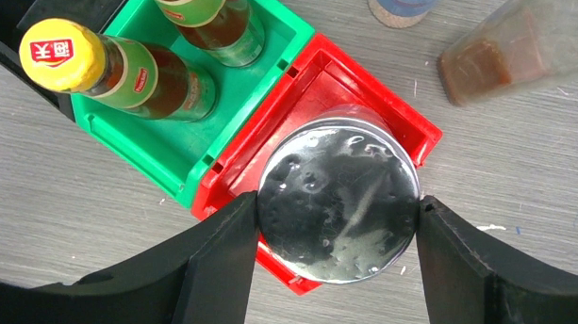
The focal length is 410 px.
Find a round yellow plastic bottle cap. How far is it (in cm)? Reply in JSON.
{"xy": [61, 50], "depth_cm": 18.2}
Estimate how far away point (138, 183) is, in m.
0.377
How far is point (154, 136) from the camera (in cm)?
36.7
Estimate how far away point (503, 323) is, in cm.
7.0
